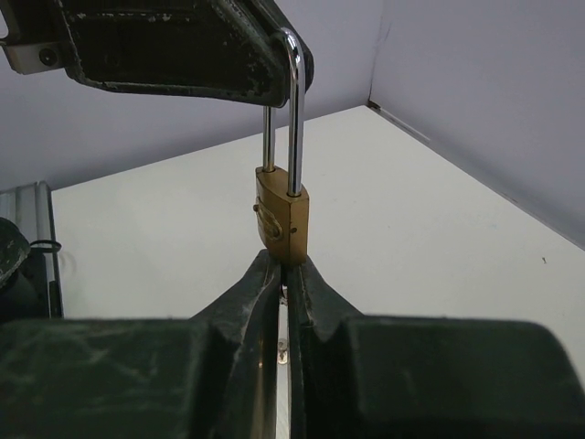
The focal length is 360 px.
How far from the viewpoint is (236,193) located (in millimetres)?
632

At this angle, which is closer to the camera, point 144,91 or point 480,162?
point 144,91

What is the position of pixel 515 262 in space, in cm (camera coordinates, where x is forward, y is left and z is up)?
(51.8, -32.8, -6.6)

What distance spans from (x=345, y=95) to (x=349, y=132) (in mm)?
143

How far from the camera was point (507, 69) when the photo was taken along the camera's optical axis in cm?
58.6

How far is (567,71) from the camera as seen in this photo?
515 mm

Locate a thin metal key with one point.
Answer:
(281, 348)

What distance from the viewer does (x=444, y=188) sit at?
0.644m

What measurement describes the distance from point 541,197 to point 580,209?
0.058m

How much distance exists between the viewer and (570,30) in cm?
49.5

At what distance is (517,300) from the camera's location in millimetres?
471

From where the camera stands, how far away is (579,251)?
1.749 feet

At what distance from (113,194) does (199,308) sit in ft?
0.992

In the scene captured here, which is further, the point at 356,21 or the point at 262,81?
the point at 356,21

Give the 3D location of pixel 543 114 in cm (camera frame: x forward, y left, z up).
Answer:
(56.1, -40.1, 16.1)

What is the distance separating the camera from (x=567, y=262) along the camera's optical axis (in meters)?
0.518

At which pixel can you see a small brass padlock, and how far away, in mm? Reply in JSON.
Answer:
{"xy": [281, 219], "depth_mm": 122}

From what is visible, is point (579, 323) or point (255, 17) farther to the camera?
point (579, 323)

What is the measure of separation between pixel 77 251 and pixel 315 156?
44.8 centimetres
